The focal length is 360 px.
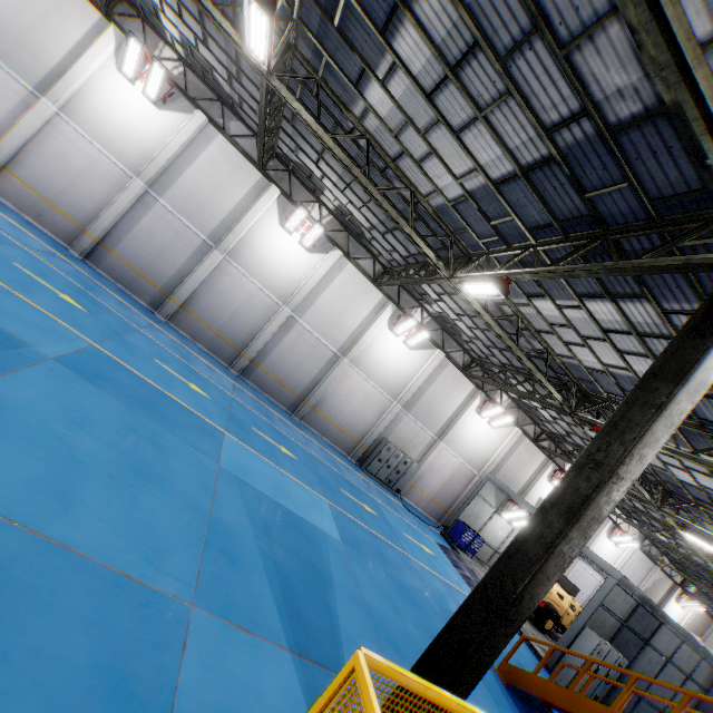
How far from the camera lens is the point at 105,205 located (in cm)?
1492

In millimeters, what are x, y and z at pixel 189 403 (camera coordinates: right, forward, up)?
(-4785, 10242, -1360)

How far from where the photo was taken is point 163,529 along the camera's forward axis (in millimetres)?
5383

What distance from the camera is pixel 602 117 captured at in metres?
5.54

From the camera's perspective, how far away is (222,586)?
207 inches

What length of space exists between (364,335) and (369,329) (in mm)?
426

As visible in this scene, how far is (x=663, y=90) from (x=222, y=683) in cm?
912

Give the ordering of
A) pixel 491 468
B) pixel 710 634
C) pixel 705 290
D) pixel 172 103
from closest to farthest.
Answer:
pixel 705 290, pixel 172 103, pixel 491 468, pixel 710 634

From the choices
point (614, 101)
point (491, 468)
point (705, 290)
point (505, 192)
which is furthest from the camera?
point (491, 468)

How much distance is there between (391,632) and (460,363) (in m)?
15.5

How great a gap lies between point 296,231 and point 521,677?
18.0m

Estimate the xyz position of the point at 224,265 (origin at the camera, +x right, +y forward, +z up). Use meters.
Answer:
(-6.14, 16.58, 4.22)

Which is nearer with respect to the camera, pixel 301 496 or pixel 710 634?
pixel 301 496

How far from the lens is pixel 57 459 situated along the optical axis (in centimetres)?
506

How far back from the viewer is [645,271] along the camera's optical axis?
229 inches

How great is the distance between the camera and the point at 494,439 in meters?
22.7

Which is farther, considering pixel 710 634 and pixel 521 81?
pixel 710 634

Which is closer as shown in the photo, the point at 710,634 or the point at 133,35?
the point at 133,35

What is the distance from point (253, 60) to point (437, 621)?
15.5 meters

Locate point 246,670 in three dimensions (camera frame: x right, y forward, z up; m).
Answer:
(-1.36, 4.41, -3.88)

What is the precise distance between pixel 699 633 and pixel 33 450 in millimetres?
52044

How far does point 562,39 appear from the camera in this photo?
507cm

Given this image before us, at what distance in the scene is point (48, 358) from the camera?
23.1 feet
